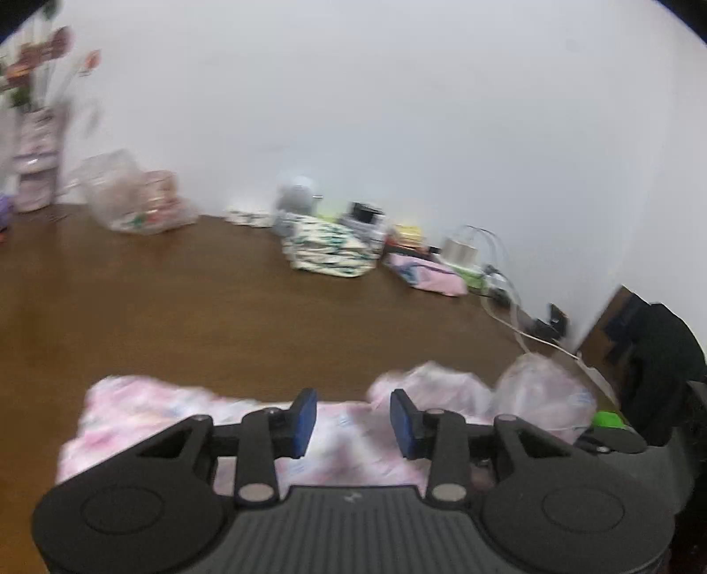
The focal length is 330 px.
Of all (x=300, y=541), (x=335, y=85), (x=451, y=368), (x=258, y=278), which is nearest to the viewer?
(x=300, y=541)

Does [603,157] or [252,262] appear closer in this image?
[252,262]

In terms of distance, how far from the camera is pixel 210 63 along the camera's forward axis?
499 millimetres

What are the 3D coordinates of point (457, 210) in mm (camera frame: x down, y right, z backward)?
(-290, 272, -813)

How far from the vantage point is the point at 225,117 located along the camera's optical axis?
1.908 ft

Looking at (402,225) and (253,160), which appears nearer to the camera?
(253,160)

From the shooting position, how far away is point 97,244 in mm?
417

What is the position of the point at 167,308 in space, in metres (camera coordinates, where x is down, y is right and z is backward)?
(-0.013, -0.224, -0.346)

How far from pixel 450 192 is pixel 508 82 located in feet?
1.21

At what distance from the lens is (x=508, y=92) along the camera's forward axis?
645mm

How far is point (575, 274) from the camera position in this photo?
3.340ft

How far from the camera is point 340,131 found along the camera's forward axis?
0.66 m

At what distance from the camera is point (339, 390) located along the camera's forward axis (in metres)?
0.32

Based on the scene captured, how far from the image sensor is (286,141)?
643 mm

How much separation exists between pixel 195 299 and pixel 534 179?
3.032 ft

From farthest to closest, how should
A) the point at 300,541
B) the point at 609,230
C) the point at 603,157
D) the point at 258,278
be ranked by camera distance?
the point at 609,230 → the point at 603,157 → the point at 258,278 → the point at 300,541

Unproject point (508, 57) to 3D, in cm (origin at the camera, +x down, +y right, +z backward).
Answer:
(-69.1, 40.5, -58.5)

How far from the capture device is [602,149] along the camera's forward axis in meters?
0.76

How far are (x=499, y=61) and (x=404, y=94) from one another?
0.982ft

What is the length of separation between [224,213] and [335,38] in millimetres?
486

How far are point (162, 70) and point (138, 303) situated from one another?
577 mm

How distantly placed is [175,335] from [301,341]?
0.474 ft

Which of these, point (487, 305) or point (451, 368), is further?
point (487, 305)
